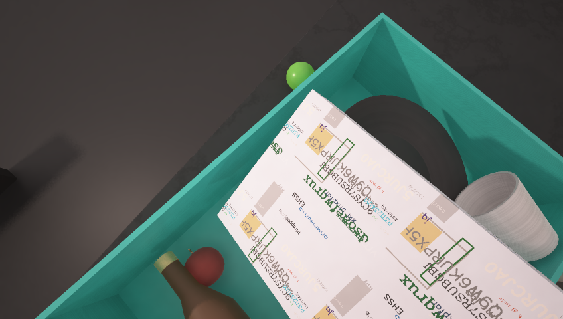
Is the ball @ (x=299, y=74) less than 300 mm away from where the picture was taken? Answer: no
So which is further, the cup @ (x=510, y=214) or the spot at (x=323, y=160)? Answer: the cup @ (x=510, y=214)
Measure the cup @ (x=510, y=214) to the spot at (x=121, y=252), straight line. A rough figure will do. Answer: 478 mm
